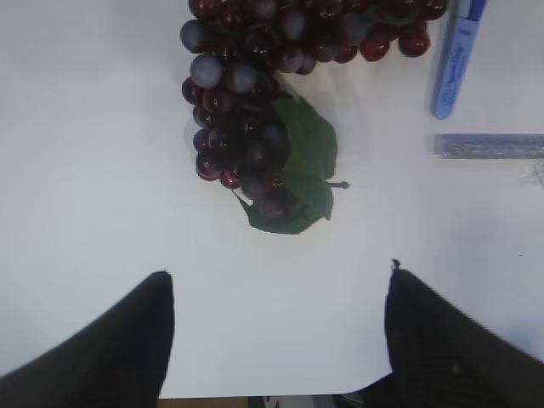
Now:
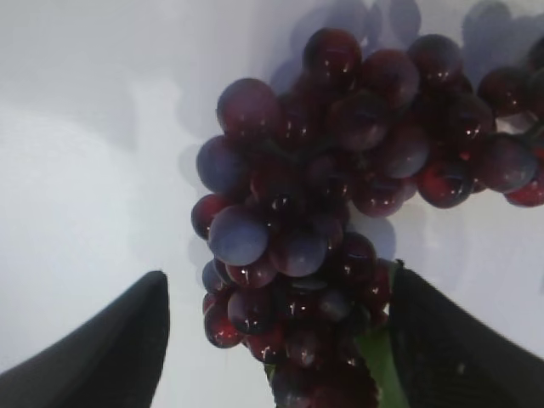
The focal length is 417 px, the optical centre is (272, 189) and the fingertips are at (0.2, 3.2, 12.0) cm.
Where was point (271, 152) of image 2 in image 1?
[221, 30]
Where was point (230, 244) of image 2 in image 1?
[200, 68]
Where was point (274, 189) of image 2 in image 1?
[224, 45]
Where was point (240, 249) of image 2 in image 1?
[206, 71]
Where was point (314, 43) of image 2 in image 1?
out of view
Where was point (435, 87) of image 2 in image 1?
out of view
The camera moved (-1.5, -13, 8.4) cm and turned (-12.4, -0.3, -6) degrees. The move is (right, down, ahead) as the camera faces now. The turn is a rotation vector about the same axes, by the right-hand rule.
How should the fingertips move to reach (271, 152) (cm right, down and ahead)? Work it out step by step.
Same point in image 1: (221, 30)
Lens distortion: small
With the camera's turn undone = (221, 30) rotated by (12.4, 0.3, 6) degrees = (241, -90)
Shift in y = -90 − 152 = -242 px
Pixels from centre = -90 − 189 = -279 px
Depth = (focal length × move down − pixels from centre × move ahead) ÷ shift = (417 × (-13) − (-279) × 8.4) ÷ (-242) = (-5421 − (-2343.6)) ÷ (-242) = -3077.4 ÷ (-242) = 12.7 cm
Right of the camera = (x − centre x) × depth ÷ focal length = (271 − 272) × 12.7 ÷ 417 = 0.0 cm
Down from the camera = (y − centre y) × depth ÷ focal length = (152 − 189) × 12.7 ÷ 417 = -1.1 cm
Offset = (right, down, depth) − fingertips = (0.0, -1.1, 12.7) − (0.2, 3.2, 12.0) = (-0.2, -4.3, 0.7) cm
Would the fingertips close on that exact spot? no
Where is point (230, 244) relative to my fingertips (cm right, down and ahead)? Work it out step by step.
Same point in image 1: (200, 68)
Lens distortion: small
With the camera's turn undone = (200, 68) rotated by (12.4, 0.3, 6) degrees = (215, -46)
Shift in y = -46 − 244 = -290 px
Pixels from centre = -46 − 189 = -235 px
Depth = (focal length × move down − pixels from centre × move ahead) ÷ shift = (417 × (-13) − (-235) × 8.4) ÷ (-290) = (-5421 − (-1974)) ÷ (-290) = -3447 ÷ (-290) = 11.9 cm
Right of the camera = (x − centre x) × depth ÷ focal length = (230 − 272) × 11.9 ÷ 417 = -1.2 cm
Down from the camera = (y − centre y) × depth ÷ focal length = (244 − 189) × 11.9 ÷ 417 = 1.6 cm
Offset = (right, down, depth) − fingertips = (-1.2, 1.6, 11.9) − (0.2, 3.2, 12.0) = (-1.4, -1.6, -0.1) cm
Would the fingertips close on that exact spot? maybe
